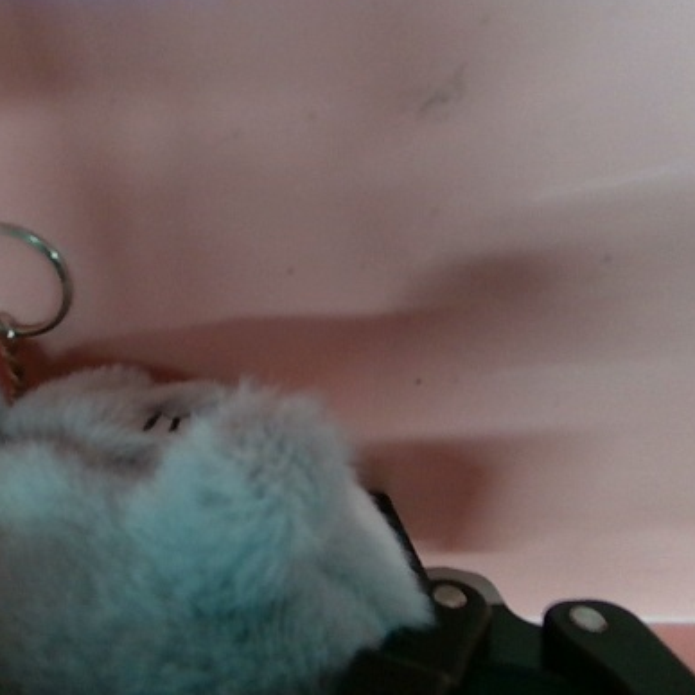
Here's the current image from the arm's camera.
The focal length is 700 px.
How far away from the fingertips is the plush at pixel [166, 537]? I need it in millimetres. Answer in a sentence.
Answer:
The distance separating the plush at pixel [166, 537] from the fingertips is 71 millimeters.
